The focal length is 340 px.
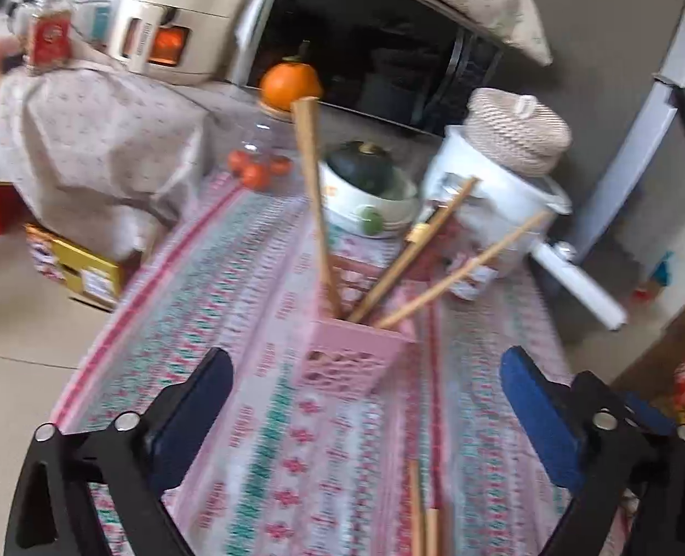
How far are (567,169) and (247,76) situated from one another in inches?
25.48

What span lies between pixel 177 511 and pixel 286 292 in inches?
9.83

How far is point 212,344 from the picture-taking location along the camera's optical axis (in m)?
0.29

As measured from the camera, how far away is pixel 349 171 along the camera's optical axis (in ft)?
1.47

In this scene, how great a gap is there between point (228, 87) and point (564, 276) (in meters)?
0.67

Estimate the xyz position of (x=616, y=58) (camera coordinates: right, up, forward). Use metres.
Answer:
(0.561, 0.451, 0.409)

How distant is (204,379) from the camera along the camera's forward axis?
92mm

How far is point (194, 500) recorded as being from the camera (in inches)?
7.20

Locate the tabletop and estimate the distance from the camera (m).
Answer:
(269,449), 0.237 m

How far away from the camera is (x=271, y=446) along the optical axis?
0.24m

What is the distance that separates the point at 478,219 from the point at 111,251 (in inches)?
26.87

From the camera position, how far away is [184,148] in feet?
1.66

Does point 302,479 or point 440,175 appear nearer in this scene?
point 302,479

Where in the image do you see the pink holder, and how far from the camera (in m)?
(349, 359), 0.255 m

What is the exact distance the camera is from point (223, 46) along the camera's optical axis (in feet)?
1.63

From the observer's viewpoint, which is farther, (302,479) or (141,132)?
(141,132)

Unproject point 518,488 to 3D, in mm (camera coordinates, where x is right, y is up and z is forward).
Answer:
(171, -218, 259)

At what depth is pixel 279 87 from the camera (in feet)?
1.28

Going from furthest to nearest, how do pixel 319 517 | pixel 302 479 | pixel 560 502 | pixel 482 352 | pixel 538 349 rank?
pixel 538 349 → pixel 482 352 → pixel 560 502 → pixel 302 479 → pixel 319 517
